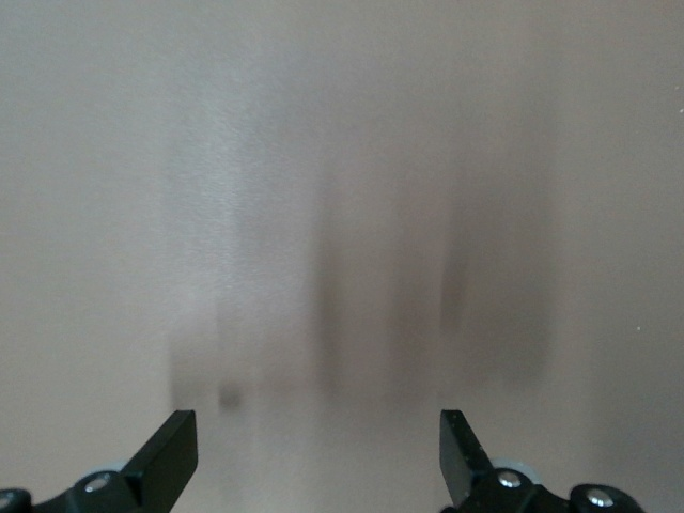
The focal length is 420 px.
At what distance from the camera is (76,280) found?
0.549 feet

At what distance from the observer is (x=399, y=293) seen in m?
0.175

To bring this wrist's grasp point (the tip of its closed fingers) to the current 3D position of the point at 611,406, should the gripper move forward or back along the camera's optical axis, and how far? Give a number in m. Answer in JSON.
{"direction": "forward", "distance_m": 0.021}

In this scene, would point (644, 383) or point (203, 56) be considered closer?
point (203, 56)

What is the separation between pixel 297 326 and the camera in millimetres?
174

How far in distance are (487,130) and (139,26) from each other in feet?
0.474

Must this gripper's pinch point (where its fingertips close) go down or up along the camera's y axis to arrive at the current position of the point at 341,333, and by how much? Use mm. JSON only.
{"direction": "up", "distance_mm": 31}

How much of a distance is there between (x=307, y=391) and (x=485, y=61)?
15.6 cm

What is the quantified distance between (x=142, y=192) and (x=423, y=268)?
0.119 meters

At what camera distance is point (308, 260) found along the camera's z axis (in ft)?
0.563

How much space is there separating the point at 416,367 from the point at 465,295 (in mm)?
37

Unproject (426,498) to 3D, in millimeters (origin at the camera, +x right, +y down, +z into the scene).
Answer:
(37, 106, 184)

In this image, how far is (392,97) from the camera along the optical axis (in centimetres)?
16.7

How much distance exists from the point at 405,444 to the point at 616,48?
190 mm

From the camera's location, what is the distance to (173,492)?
0.429 ft

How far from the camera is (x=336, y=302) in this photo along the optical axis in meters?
0.174

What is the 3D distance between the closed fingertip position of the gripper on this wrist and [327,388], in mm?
15

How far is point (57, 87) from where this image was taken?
0.526 ft

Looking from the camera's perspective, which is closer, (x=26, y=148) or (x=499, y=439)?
(x=26, y=148)

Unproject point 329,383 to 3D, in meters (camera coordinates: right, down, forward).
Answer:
(-0.007, 0.052, 0.177)

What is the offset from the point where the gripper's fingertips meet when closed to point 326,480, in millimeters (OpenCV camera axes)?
(2, 34, 17)

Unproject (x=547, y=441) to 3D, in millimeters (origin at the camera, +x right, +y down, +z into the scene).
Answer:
(91, 81, 185)

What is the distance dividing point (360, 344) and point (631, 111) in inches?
5.94

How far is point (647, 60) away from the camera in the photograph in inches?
6.77
